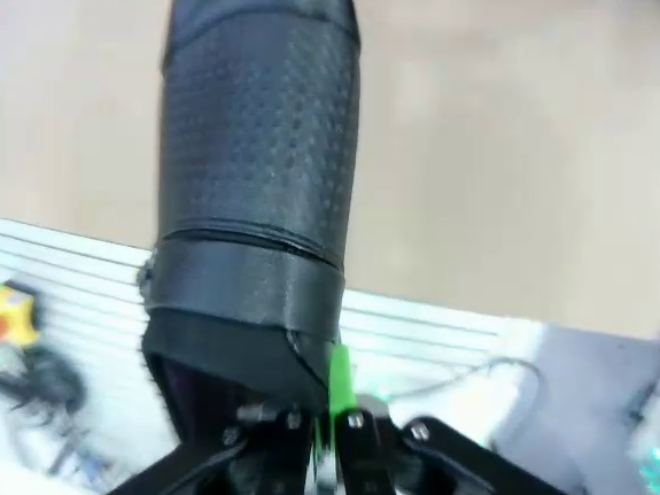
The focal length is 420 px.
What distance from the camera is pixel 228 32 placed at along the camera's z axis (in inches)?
4.40

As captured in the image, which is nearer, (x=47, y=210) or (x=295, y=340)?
(x=295, y=340)

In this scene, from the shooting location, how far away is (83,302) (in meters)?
0.549

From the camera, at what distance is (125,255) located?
1.665 ft

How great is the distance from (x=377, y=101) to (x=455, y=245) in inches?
5.17

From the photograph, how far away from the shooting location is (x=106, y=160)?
0.309 metres

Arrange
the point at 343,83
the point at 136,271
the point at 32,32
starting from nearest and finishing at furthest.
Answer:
the point at 343,83 < the point at 32,32 < the point at 136,271

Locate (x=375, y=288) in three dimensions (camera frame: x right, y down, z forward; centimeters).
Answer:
(3.9, 3.5, 35.1)

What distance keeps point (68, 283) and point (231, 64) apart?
1.861 ft

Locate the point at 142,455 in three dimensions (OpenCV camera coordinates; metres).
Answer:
(-0.377, 0.421, 0.710)

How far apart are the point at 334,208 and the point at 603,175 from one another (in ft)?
0.959

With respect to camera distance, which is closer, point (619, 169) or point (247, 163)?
point (247, 163)

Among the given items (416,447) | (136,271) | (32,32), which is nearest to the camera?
(416,447)

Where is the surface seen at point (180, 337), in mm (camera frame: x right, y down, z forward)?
(-40, 24, 105)

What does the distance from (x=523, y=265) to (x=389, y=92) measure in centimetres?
18.6

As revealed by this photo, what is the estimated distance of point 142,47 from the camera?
267 millimetres

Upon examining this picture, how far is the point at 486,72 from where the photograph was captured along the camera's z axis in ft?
0.881

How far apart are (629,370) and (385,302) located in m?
1.700

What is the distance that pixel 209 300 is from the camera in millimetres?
105

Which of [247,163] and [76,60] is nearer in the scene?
[247,163]

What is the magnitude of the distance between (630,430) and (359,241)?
2325 mm

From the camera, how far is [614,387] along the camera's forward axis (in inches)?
60.50

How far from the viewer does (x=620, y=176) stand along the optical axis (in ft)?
0.963
